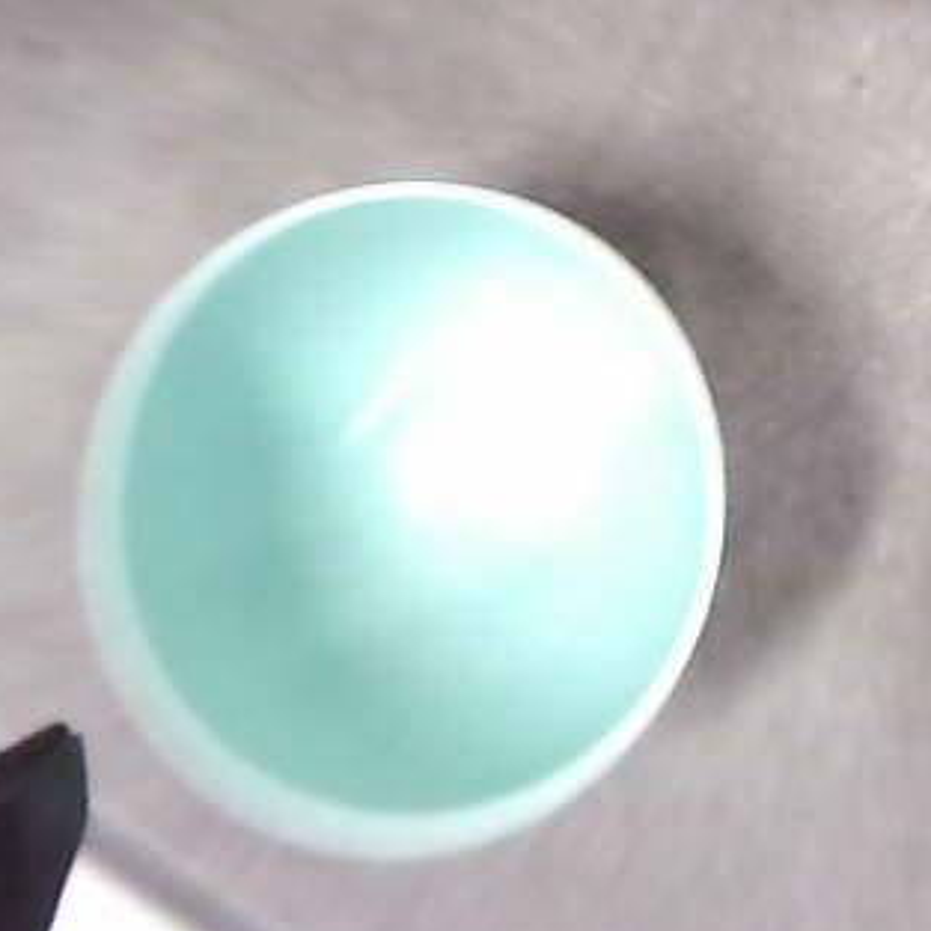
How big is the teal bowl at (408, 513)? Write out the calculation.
Physical size ≈ 12.1 cm
Edges: (401, 182), (401, 858)
Size in pixels = 858 - 182 = 676 px
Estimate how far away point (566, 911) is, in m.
0.281
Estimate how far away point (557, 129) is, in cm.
29.9
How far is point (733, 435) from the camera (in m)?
0.283
